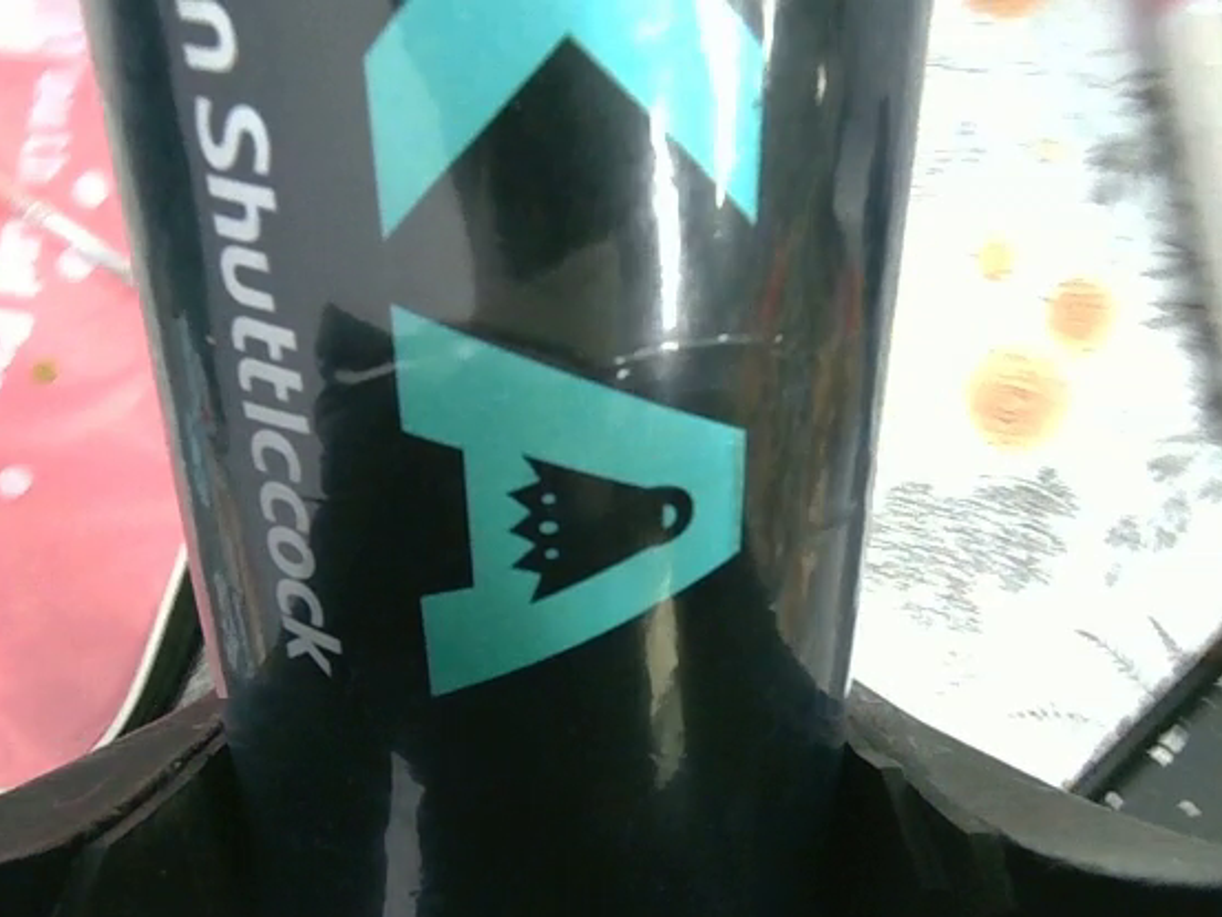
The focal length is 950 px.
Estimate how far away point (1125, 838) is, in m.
0.073
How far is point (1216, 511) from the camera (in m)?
0.340
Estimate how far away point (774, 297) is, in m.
0.062
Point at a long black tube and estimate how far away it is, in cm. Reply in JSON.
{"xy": [520, 219], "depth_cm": 5.5}
